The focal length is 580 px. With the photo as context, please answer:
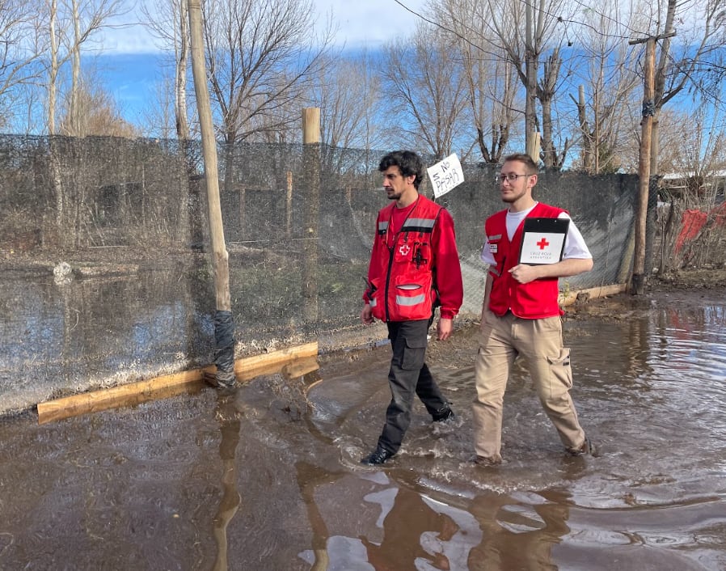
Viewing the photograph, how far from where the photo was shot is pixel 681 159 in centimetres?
1608

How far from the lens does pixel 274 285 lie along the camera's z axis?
5910mm

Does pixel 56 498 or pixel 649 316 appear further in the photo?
pixel 649 316

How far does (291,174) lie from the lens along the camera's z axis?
590 cm

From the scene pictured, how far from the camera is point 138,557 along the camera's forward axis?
277 centimetres

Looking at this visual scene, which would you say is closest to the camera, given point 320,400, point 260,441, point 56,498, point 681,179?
point 56,498

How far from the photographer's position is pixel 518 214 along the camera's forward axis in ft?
11.7

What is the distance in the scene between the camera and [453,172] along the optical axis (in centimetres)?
694

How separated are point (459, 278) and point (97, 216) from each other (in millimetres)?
2948

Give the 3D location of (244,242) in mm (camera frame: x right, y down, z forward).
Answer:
(-1133, -414, 5578)

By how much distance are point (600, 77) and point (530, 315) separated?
1575 centimetres

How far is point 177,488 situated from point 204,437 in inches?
30.8

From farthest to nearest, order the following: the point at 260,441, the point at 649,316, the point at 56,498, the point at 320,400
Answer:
the point at 649,316 → the point at 320,400 → the point at 260,441 → the point at 56,498

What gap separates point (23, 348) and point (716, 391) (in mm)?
5799

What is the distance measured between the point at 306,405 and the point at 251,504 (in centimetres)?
168

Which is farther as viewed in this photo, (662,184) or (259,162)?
(662,184)

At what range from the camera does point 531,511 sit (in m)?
3.17

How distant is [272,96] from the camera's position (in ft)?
57.9

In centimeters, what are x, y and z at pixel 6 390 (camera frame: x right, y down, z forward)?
(-266, 78, 436)

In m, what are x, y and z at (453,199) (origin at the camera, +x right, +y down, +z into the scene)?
(1.19, -1.14, 7.70)

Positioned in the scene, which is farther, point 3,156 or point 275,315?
point 275,315

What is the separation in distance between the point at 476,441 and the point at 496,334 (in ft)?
2.31

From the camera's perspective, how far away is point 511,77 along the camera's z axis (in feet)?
71.5
